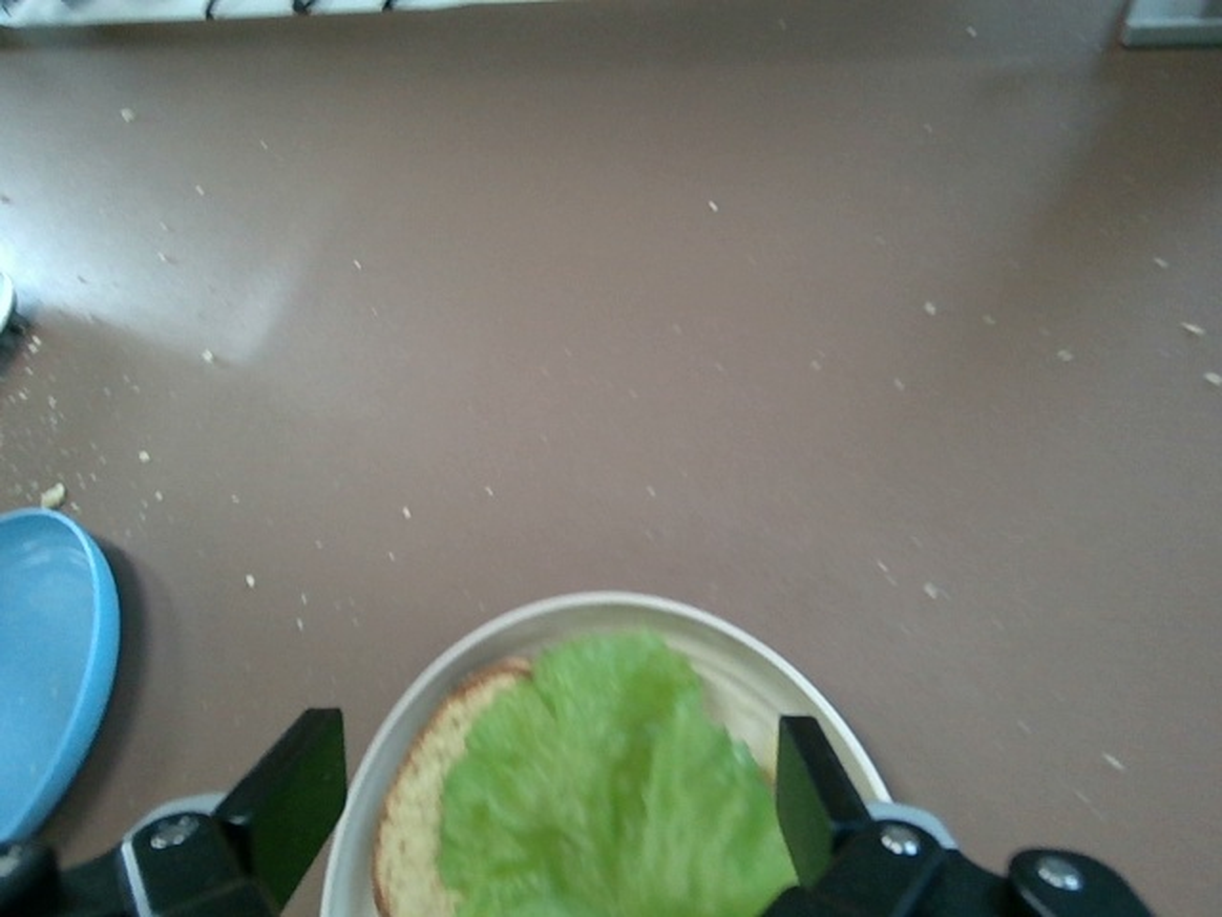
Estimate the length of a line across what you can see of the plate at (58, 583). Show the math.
True span ≈ 14.6 cm
Edges: (60, 514), (60, 797)
Apparent span = 797 - 514 = 283 px
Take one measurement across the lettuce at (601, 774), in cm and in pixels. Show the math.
True span ≈ 10.7 cm
Edges: (449, 774), (762, 774)
Apparent span = 762 - 449 = 313 px
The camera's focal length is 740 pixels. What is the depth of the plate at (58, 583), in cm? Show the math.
Distance = focal length * true span / apparent span = 740 * 14.6 / 283 = 38.2 cm
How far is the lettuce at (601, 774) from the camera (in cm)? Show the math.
Distance = focal length * true span / apparent span = 740 * 10.7 / 313 = 25.3 cm
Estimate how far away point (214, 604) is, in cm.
36.6
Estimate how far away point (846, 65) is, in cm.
34.3
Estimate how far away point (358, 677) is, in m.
0.316
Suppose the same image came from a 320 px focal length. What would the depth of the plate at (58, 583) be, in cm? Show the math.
Distance = focal length * true span / apparent span = 320 * 14.6 / 283 = 16.5 cm
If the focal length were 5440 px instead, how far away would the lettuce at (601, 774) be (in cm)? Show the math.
Distance = focal length * true span / apparent span = 5440 * 10.7 / 313 = 186.0 cm
